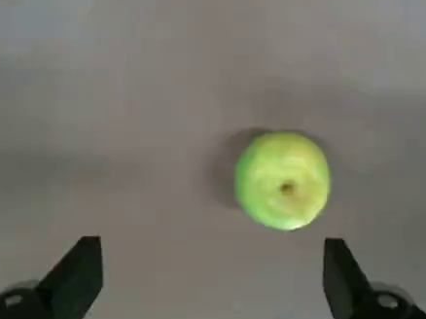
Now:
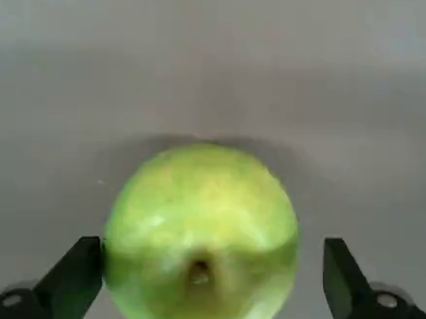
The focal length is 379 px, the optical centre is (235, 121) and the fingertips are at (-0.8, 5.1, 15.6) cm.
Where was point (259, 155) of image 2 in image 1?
[310, 137]
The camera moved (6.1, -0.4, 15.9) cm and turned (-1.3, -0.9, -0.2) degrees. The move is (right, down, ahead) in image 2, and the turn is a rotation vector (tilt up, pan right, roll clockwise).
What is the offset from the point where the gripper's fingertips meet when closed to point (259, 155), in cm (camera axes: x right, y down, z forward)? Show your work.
Same point in image 1: (310, 137)
Lens distortion: small
With the camera's turn undone = (310, 137) rotated by (1.3, 0.9, 0.2) degrees = (316, 129)
Disparity in x = 316 − 259 = 57 px
Pixels from centre = 316 − 235 = 81 px
Depth = (focal length × move right − pixels from centre × move ahead) / disparity = (379 × 6.1 − 81 × 15.9) / 57 = (2311.9 − 1287.9) / 57 = 1024 / 57 = 18.0 cm
Right of the camera = (x − centre x) × depth / focal length = (259 − 235) × 18.0 / 379 = 1.1 cm
Down from the camera = (y − centre y) × depth / focal length = (155 − 121) × 18.0 / 379 = 1.6 cm
From the fingertips = (right, down, depth) − fingertips = (1.1, 1.6, 18.0) − (-0.8, 5.1, 15.6) = (1.9, -3.5, 2.4) cm
Would the fingertips close on that exact spot? no
